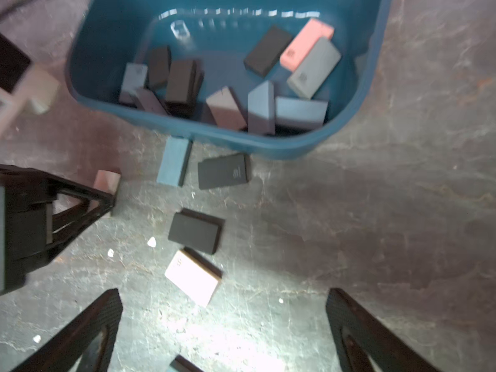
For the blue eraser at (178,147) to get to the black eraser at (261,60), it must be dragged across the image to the right.
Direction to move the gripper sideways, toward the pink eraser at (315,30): right.
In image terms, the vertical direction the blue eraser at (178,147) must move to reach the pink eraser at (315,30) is up.
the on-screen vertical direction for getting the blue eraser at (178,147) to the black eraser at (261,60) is up
